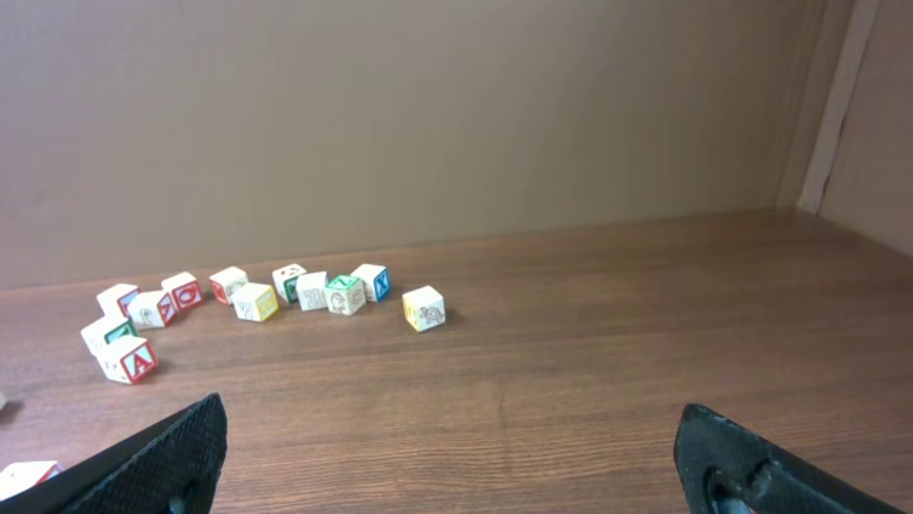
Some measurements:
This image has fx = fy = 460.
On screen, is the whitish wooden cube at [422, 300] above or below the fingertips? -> Above
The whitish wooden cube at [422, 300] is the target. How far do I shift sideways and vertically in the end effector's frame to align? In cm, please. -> 3.0 cm to the left / 15.4 cm down
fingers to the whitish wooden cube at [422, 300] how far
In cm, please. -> Approximately 35.5 cm
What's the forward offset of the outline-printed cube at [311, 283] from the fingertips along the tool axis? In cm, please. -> Approximately 36.7 cm
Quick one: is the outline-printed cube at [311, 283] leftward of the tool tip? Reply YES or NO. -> YES
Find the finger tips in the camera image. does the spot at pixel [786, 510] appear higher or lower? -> Lower
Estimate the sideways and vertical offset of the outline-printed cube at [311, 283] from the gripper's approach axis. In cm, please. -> 15.3 cm to the left / 16.2 cm down
